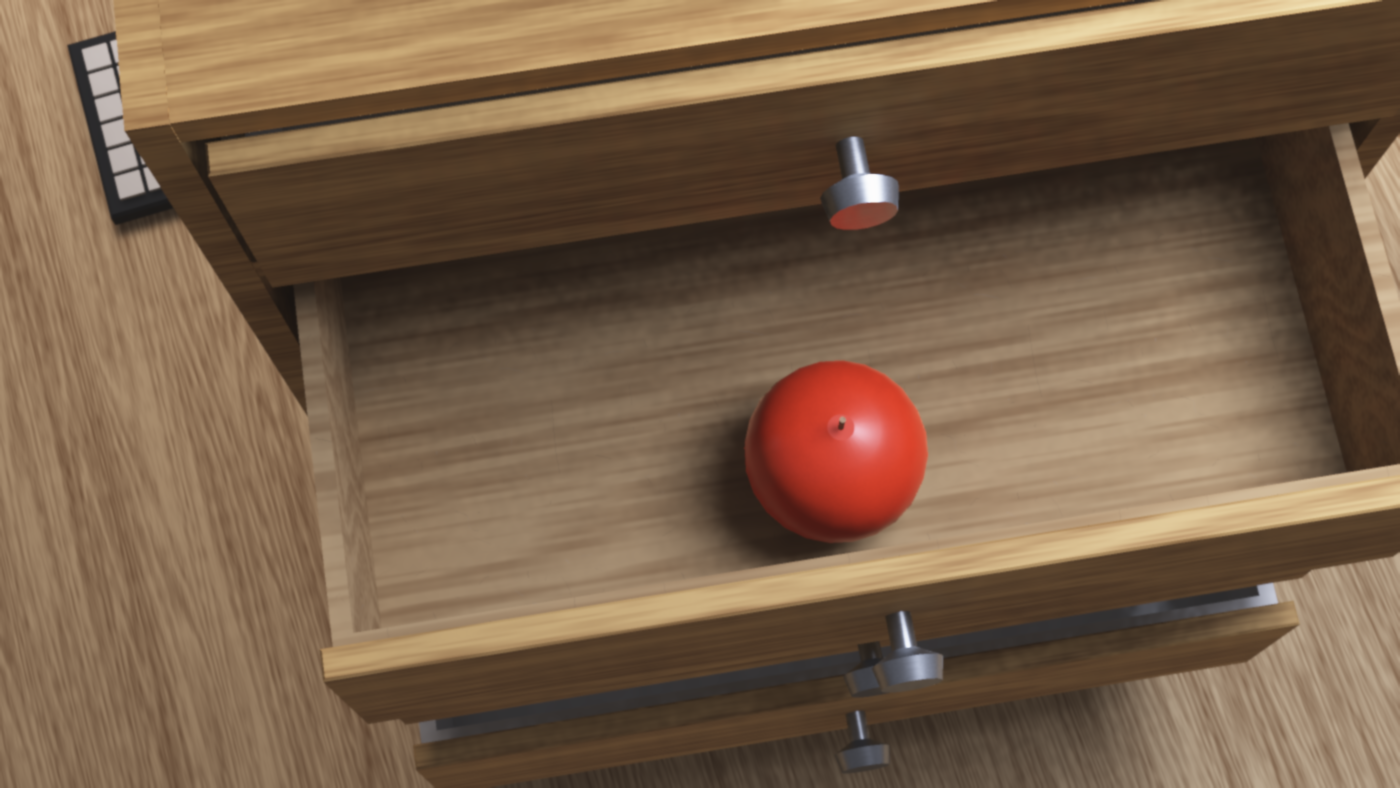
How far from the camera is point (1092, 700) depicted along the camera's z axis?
1.199 metres

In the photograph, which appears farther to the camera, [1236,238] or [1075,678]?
[1075,678]

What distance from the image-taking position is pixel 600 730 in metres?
0.957

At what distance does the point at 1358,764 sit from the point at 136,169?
83.9 cm

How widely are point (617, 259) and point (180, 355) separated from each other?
486 millimetres

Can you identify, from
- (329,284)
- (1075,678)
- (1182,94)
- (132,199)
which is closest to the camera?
(1182,94)

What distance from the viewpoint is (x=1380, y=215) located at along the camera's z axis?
1294 mm

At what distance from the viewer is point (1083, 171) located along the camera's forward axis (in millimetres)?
892

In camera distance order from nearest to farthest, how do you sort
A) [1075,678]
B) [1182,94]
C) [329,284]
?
[1182,94] < [329,284] < [1075,678]

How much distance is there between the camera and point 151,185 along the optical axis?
4.215ft

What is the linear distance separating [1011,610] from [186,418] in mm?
632

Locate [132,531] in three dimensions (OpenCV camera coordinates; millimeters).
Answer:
(-347, 84, 1233)

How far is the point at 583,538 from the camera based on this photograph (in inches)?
33.15

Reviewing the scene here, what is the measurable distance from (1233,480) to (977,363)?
118 mm

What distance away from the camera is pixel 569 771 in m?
1.042

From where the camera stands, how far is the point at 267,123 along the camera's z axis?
25.62 inches

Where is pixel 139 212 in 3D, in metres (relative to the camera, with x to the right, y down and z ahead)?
(-0.358, -0.116, 1.287)

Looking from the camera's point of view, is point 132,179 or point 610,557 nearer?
point 610,557

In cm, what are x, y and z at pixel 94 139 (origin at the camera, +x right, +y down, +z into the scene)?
(-39.0, -16.4, 129.8)

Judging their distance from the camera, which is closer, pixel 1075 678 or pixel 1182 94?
pixel 1182 94

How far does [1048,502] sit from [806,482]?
0.398 feet

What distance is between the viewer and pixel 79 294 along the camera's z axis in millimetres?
1280

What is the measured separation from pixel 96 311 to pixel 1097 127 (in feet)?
2.489
